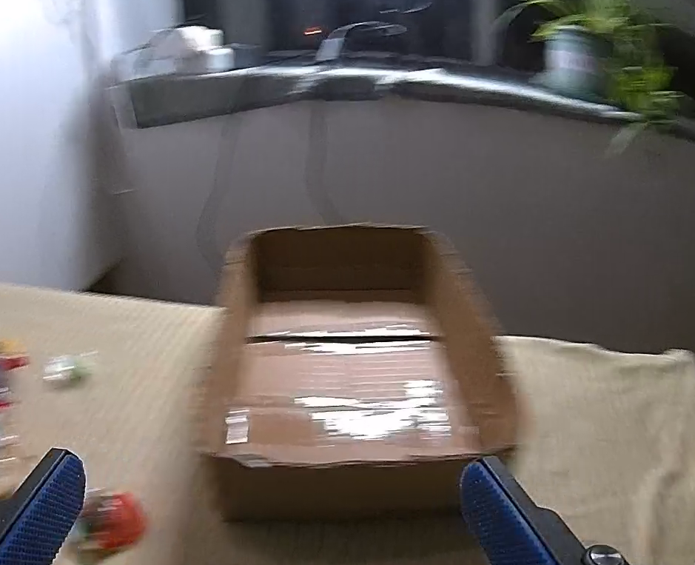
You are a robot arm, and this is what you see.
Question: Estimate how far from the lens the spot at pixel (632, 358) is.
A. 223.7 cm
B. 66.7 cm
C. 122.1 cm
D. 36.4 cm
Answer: D

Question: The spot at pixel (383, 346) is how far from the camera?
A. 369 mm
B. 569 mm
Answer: A

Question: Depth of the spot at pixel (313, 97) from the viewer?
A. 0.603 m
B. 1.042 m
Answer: A

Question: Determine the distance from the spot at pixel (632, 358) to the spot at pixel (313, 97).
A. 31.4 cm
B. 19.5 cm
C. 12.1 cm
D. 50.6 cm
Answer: D

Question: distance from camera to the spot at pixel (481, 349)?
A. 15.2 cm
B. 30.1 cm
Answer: B

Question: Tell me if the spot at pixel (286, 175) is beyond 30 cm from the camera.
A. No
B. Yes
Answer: B

